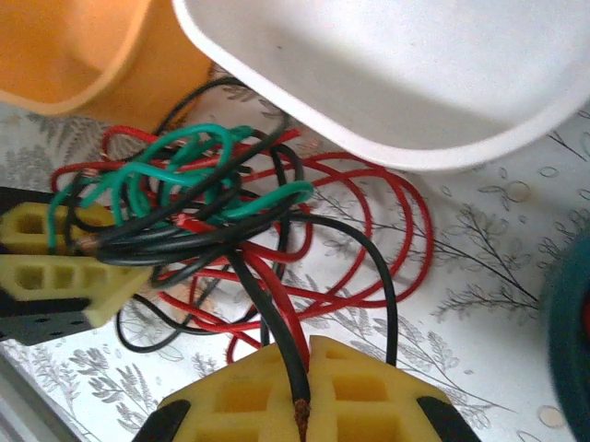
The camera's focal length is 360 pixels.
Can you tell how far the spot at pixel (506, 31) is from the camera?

Approximately 15 cm

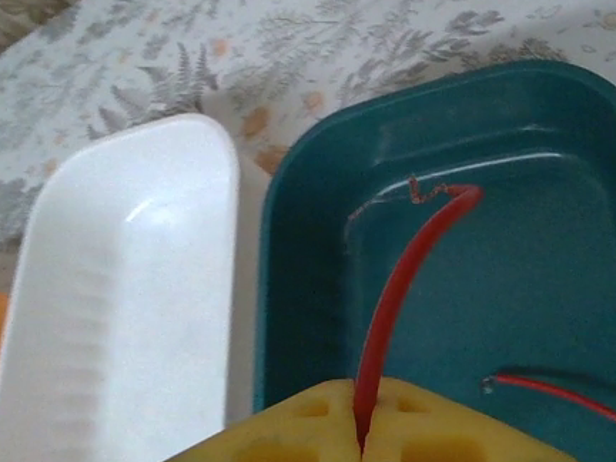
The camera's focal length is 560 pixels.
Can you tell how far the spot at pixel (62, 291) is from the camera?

Approximately 37 cm

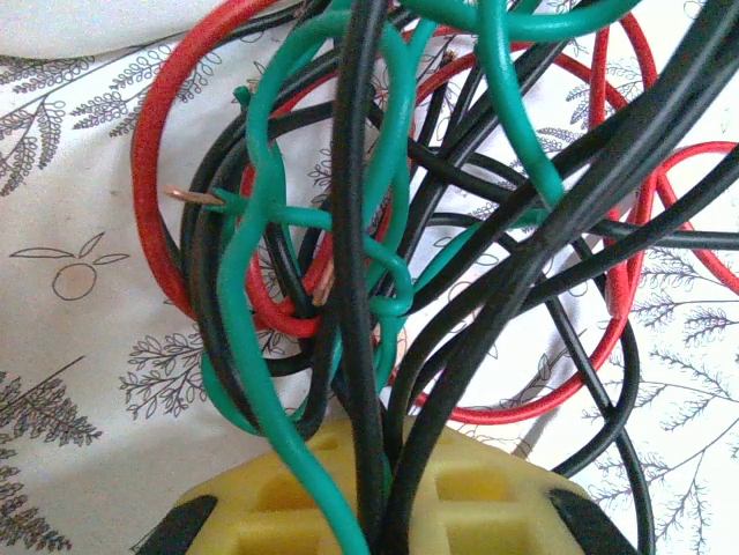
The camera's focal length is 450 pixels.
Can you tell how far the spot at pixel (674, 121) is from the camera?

Approximately 5 cm

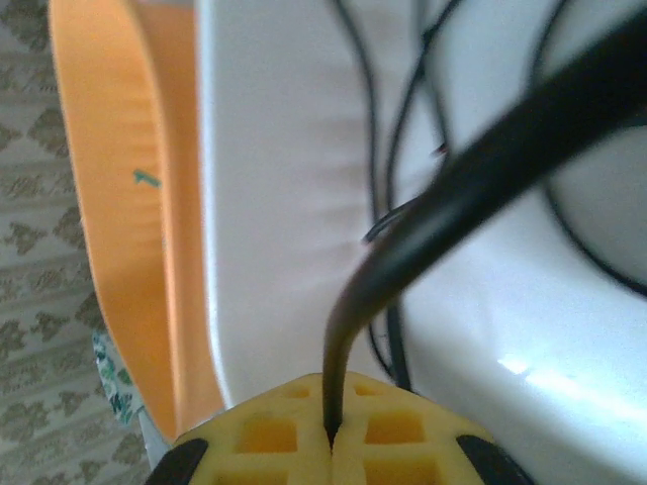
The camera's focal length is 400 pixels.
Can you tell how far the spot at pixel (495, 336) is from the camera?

Approximately 12 cm

